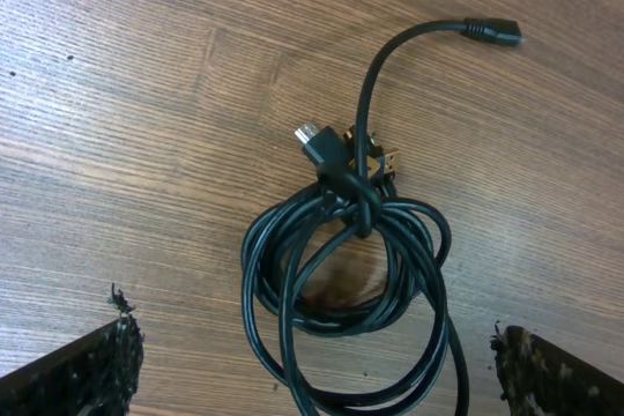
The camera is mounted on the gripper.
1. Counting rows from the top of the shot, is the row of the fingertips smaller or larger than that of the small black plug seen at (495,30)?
larger
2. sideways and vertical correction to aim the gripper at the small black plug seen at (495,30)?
right by 103 millimeters, then up by 70 millimeters
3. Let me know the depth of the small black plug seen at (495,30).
approximately 225 millimeters
